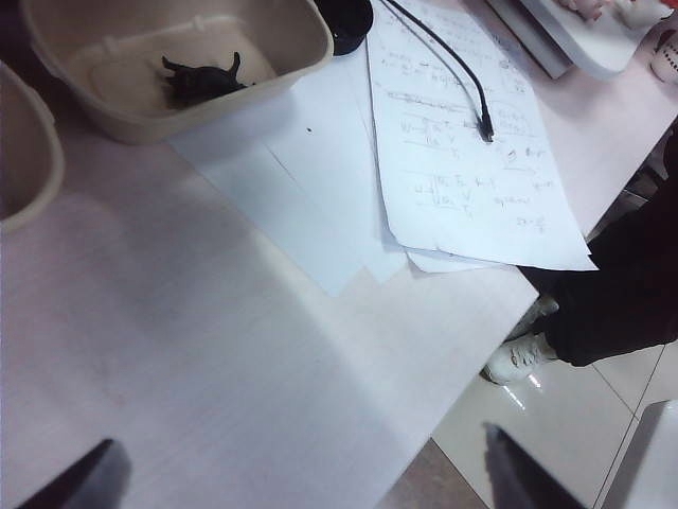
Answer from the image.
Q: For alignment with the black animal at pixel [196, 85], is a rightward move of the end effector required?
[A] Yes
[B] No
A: B
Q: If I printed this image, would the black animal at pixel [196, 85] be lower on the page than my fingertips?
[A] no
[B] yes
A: A
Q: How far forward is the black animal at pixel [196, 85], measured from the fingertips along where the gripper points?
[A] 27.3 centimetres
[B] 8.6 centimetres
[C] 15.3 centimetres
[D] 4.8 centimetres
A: A
